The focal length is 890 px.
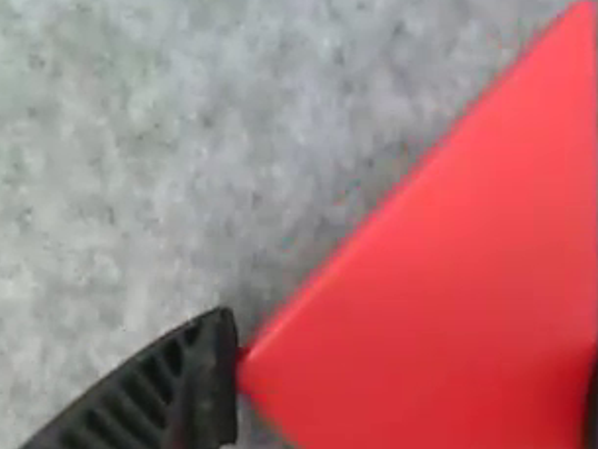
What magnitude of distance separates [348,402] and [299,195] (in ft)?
0.104

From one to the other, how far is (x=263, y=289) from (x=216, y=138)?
24 mm

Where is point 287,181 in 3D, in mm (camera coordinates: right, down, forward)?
(-2, -6, 133)

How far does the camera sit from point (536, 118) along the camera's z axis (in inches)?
4.82

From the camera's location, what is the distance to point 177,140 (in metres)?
0.133

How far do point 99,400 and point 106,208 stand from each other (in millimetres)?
36

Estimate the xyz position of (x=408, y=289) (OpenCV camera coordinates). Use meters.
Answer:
(0.015, 0.009, 0.119)

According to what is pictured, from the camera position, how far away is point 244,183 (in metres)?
0.133

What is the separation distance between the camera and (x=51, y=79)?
0.133m

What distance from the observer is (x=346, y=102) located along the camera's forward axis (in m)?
0.132

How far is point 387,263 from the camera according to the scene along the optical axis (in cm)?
11.9

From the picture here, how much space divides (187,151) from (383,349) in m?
0.041

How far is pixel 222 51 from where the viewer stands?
13.1 centimetres

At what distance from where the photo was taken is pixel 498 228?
0.392ft

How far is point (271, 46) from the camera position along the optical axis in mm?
131

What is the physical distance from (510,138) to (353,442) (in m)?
0.047

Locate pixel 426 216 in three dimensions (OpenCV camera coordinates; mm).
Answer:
(17, -1, 120)

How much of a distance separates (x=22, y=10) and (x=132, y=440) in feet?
0.219
